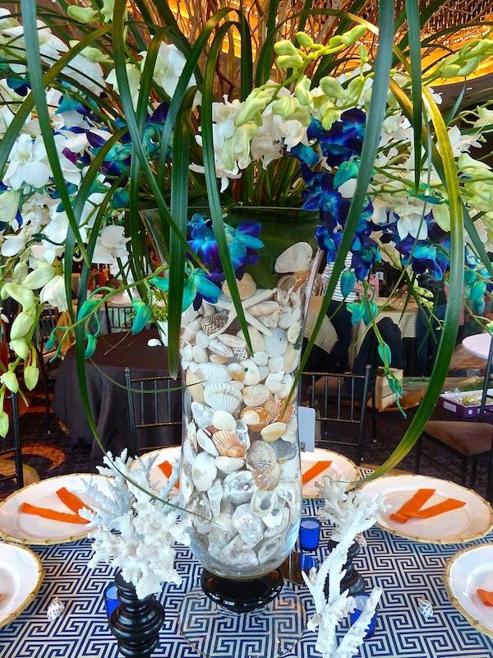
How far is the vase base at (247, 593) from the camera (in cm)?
91.2
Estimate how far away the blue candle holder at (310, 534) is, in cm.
112.0
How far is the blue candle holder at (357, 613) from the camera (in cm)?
87.2
